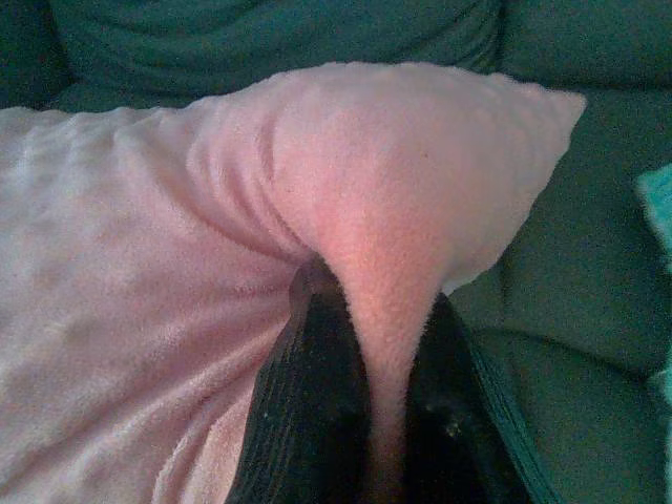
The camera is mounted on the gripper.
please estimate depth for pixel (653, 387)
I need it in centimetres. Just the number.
27.8

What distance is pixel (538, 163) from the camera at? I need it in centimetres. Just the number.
12.5

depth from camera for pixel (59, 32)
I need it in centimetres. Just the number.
49.2

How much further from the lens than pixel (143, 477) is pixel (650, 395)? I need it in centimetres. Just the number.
19.2

